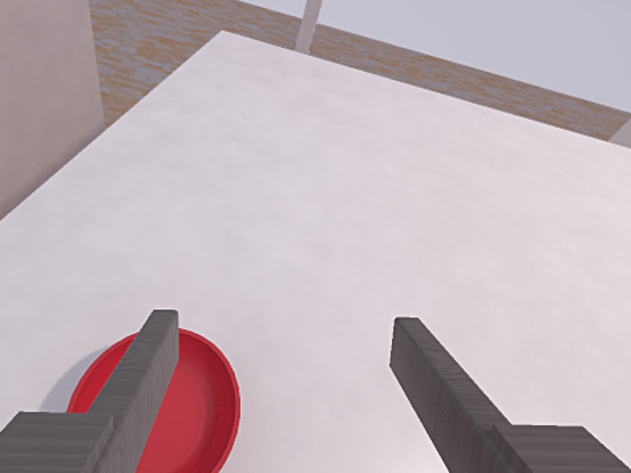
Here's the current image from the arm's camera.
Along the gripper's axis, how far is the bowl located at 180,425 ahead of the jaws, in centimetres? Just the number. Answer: 7.0
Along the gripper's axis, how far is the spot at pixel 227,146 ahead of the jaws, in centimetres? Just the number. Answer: 33.3
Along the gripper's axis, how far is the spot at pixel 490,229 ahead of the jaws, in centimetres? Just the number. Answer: 29.6
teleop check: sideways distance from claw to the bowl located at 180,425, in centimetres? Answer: left by 6.0
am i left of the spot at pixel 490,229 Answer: Yep
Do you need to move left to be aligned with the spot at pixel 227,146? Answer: Yep
